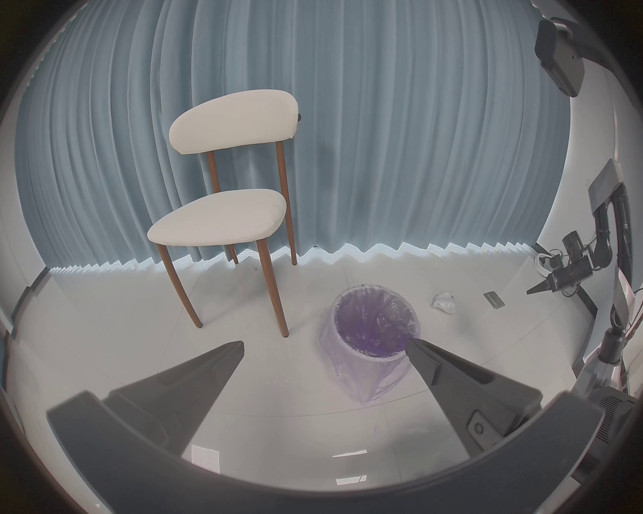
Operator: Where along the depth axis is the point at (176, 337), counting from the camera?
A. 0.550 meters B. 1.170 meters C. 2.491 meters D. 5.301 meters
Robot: A
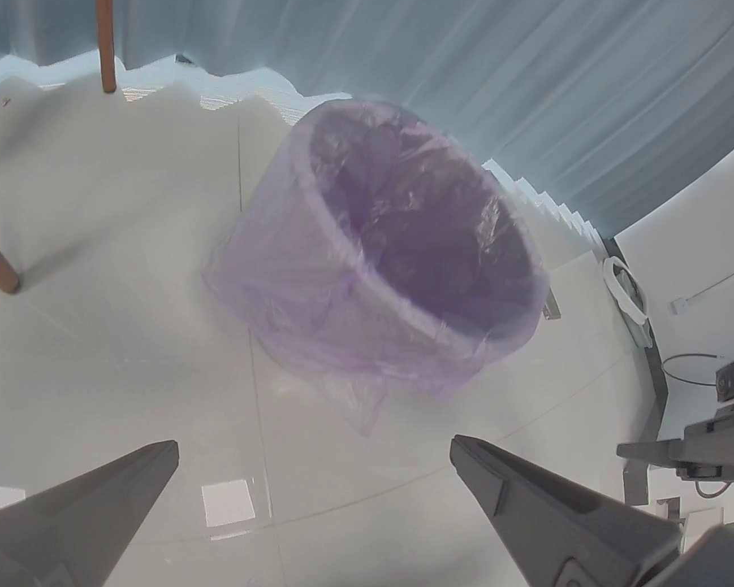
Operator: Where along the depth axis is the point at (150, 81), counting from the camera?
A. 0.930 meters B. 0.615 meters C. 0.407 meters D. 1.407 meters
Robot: C
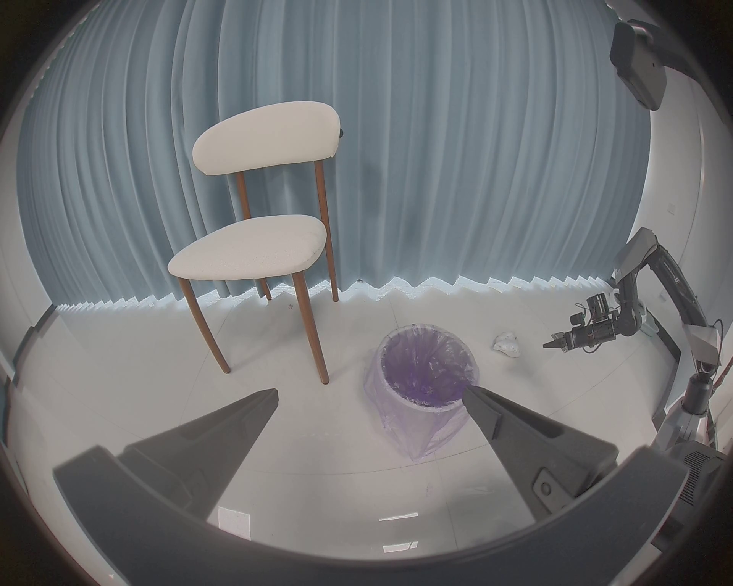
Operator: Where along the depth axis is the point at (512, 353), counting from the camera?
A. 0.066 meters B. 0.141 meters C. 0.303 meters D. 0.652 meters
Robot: D
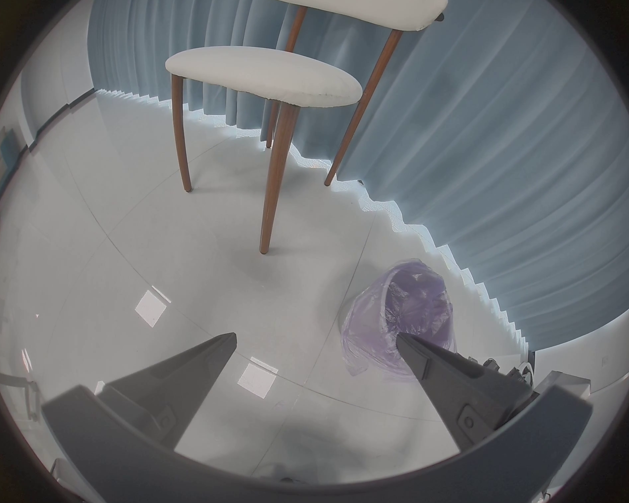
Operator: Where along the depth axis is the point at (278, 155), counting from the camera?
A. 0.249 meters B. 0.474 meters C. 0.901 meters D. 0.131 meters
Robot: A
